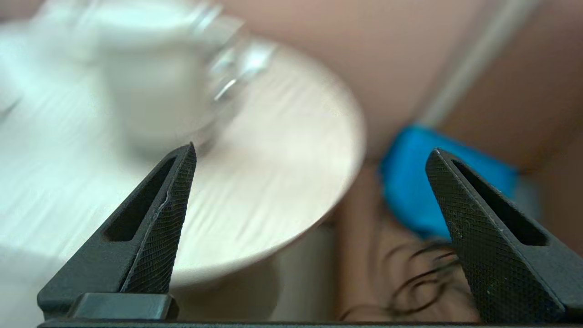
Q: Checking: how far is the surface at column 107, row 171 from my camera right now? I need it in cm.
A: 39.0 centimetres.
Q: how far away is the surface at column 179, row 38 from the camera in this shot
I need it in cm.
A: 31.7 centimetres.
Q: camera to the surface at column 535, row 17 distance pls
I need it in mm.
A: 568 millimetres.
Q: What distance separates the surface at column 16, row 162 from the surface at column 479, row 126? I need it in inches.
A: 37.1 inches.
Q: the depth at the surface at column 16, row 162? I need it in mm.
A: 379 millimetres.
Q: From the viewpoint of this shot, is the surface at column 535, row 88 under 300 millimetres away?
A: No.
